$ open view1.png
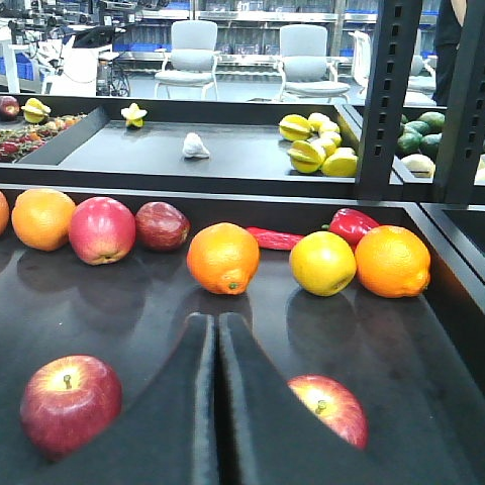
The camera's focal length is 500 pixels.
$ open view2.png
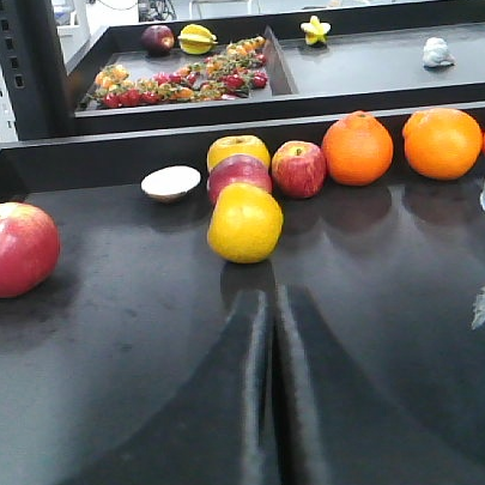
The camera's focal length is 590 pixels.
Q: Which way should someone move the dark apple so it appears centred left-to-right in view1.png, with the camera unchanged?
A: right
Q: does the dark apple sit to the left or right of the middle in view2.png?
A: left
